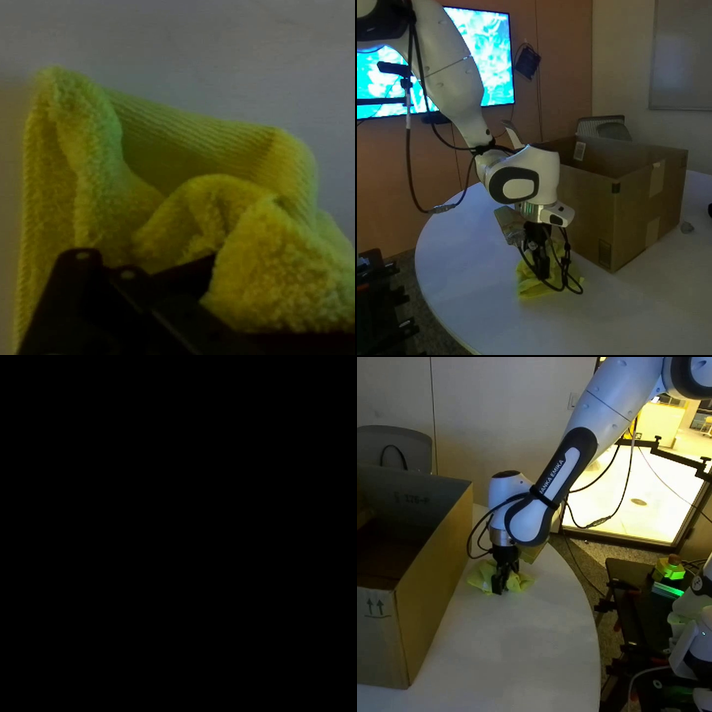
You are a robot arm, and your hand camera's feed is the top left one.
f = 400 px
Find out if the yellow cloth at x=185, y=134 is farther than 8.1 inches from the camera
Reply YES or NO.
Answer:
NO.
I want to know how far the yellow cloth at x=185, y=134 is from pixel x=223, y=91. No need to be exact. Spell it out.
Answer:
One inch.
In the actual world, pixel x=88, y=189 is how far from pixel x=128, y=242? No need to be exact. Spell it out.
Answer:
One inch.
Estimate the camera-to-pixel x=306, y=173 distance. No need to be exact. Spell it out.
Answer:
Five inches.
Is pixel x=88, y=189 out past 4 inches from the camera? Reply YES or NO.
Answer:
YES.
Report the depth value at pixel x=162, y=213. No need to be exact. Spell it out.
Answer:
Five inches.
